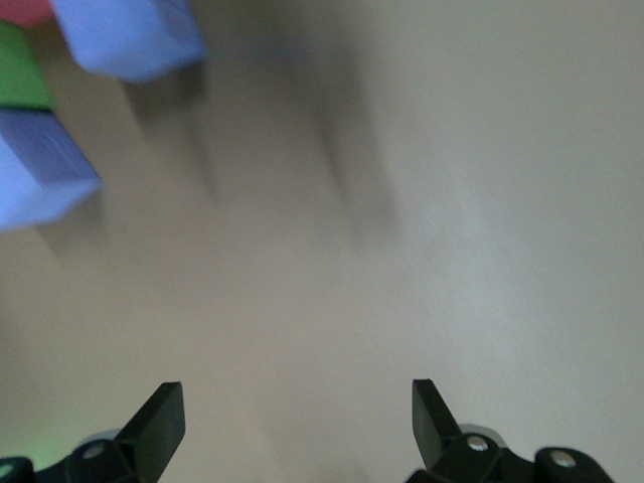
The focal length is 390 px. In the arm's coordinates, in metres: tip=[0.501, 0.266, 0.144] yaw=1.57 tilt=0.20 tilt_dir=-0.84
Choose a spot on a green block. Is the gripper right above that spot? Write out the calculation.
Green block: pixel (23, 90)
Spot straight below the gripper: (336, 273)
Error right in the image ≈ -0.224 m
Error up in the image ≈ 0.140 m
Image right, in the arm's axes = (cos(yaw), sin(yaw)) = (cos(1.57), sin(1.57)) = (0.001, 1.000)
Image up, in the arm's axes = (-sin(yaw), cos(yaw)) = (-1.000, 0.001)
Move = error right * image right + error up * image up = -0.224 * (0.001, 1.000) + 0.140 * (-1.000, 0.001) = (-0.140, -0.224) m
Target = tip + move = (0.501, 0.266) + (-0.140, -0.224) = (0.361, 0.042) m
Distance to move = sqrt((-0.140)^2 + (-0.224)^2) = 0.264 m
Lined up (within 0.02 m)? 0.264 >= 0.02, so no
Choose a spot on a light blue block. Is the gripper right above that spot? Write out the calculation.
Light blue block: pixel (133, 40)
Spot straight below the gripper: (336, 273)
Error right in the image ≈ -0.113 m
Error up in the image ≈ 0.159 m
Image right, in the arm's axes = (cos(yaw), sin(yaw)) = (cos(1.57), sin(1.57)) = (0.001, 1.000)
Image up, in the arm's axes = (-sin(yaw), cos(yaw)) = (-1.000, 0.001)
Move = error right * image right + error up * image up = -0.113 * (0.001, 1.000) + 0.159 * (-1.000, 0.001) = (-0.159, -0.113) m
Target = tip + move = (0.501, 0.266) + (-0.159, -0.113) = (0.342, 0.153) m
Distance to move = sqrt((-0.159)^2 + (-0.113)^2) = 0.195 m
Lined up (within 0.02 m)? 0.195 >= 0.02, so no
